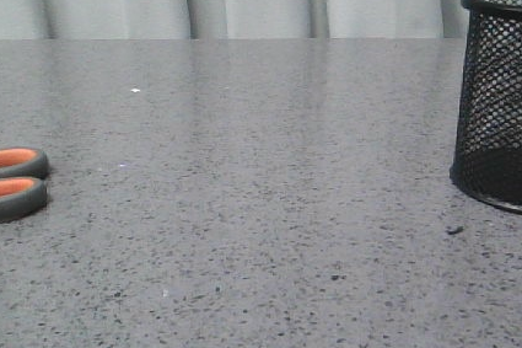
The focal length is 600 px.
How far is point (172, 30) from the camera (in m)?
0.67
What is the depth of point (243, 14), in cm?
66.3
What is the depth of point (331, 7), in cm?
67.8
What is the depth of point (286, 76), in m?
0.69
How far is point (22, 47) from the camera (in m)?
0.67
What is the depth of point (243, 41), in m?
0.68
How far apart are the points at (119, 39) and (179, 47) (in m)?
0.09
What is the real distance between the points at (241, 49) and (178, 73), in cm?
7.7
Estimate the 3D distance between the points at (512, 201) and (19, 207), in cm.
23.5
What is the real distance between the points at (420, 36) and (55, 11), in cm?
42.1
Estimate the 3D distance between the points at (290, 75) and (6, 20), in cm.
31.7
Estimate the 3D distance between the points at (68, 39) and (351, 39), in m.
0.33
